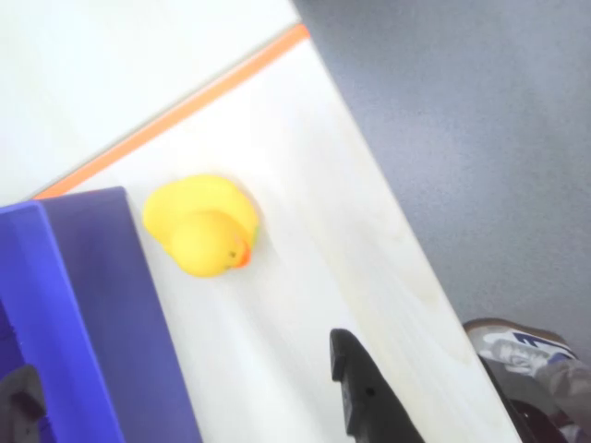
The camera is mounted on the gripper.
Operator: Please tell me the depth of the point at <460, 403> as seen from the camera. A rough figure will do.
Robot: 7 in, roughly.
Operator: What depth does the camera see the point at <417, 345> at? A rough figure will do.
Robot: I'd say 7 in.
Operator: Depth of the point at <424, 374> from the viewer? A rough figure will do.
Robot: Depth: 7 in.
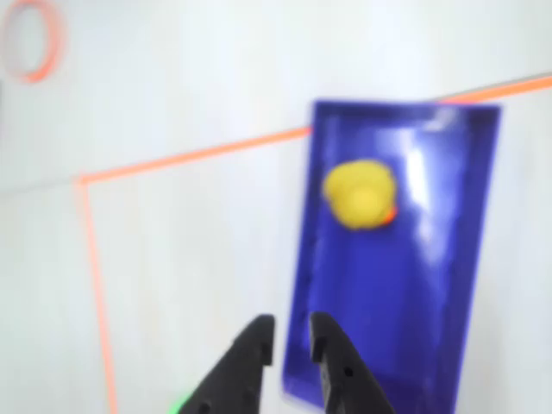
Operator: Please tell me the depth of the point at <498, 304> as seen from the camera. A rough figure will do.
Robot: 9 in, roughly.
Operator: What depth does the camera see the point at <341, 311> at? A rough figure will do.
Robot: I'd say 10 in.
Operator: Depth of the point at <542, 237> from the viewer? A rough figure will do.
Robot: Depth: 8 in.
